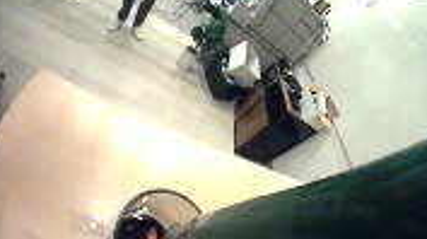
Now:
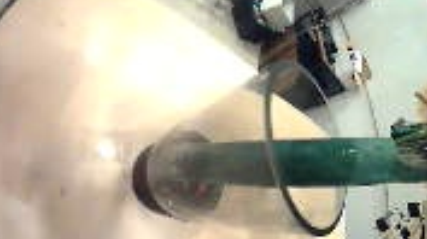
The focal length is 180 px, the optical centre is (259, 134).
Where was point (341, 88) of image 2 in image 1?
[311, 130]
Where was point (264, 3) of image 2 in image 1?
[230, 64]
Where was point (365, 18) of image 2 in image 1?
[326, 58]
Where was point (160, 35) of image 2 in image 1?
[119, 133]
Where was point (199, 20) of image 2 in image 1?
[172, 88]
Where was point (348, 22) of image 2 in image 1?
[311, 65]
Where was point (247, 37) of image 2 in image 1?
[220, 96]
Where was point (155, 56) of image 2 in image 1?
[116, 153]
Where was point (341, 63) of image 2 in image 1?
[307, 108]
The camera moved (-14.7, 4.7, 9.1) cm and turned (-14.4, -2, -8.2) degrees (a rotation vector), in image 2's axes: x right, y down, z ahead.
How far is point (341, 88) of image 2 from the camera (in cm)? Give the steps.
Same point in image 1: (311, 130)
Lens distortion: too large to triangulate
Depth ≈ 145.6 cm
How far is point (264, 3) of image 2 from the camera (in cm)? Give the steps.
Same point in image 1: (230, 64)
Lens distortion: too large to triangulate
Depth ≈ 149.3 cm
